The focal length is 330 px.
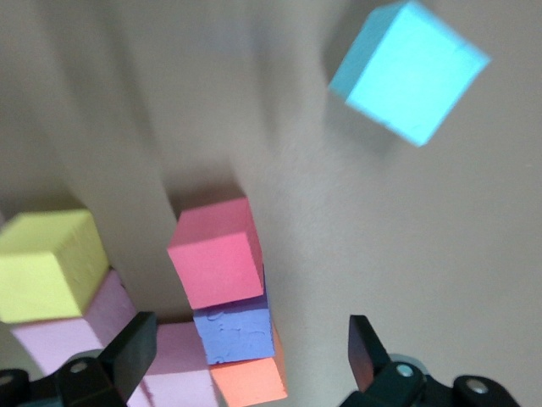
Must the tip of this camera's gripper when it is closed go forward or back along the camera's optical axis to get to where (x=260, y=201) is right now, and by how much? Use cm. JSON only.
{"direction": "forward", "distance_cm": 12.4}

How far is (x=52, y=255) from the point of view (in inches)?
8.96

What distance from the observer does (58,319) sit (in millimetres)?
258

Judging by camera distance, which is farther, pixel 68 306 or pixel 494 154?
pixel 494 154

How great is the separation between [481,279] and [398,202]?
142 millimetres

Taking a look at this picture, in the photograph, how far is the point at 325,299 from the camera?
34.3 centimetres

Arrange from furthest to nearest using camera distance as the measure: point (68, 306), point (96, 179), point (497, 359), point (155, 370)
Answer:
1. point (497, 359)
2. point (155, 370)
3. point (96, 179)
4. point (68, 306)

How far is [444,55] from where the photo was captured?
0.187 m

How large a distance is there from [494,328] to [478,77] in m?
0.291

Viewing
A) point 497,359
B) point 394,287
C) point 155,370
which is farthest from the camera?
point 497,359

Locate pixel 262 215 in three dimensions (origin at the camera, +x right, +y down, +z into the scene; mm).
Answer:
(-10, 8, 294)

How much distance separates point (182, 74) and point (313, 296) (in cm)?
24.0

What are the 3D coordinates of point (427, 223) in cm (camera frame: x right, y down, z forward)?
(14.5, 1.5, 30.9)

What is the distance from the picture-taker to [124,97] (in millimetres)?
241

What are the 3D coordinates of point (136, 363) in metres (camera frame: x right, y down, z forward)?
(-0.054, 0.062, 0.130)

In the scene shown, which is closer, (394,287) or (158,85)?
(158,85)

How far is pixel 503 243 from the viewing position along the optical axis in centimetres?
32.5

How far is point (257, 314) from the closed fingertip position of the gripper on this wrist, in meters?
0.100

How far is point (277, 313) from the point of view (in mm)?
347

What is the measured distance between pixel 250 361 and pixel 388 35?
0.885 ft

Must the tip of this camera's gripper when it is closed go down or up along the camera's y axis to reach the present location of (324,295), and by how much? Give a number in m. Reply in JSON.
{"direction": "down", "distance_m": 0.029}

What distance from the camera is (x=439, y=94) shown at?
0.197 metres

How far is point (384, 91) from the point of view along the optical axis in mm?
195

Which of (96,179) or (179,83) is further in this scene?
(96,179)

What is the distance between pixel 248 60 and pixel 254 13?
30 mm

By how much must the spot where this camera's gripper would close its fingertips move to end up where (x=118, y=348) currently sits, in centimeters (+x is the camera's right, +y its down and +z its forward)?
(-4.6, -1.1, -4.7)

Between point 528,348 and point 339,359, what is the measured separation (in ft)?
0.769
